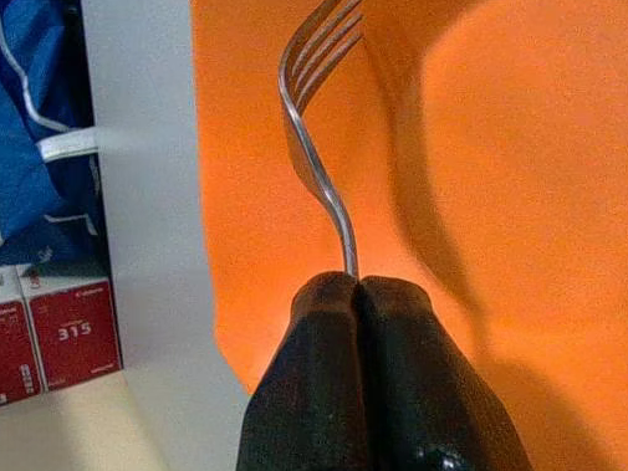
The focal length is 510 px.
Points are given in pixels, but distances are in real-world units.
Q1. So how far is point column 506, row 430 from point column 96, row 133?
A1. about 56.6 centimeters

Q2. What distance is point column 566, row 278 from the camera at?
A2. about 12.8 centimeters

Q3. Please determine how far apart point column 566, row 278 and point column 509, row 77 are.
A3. about 5.4 centimeters

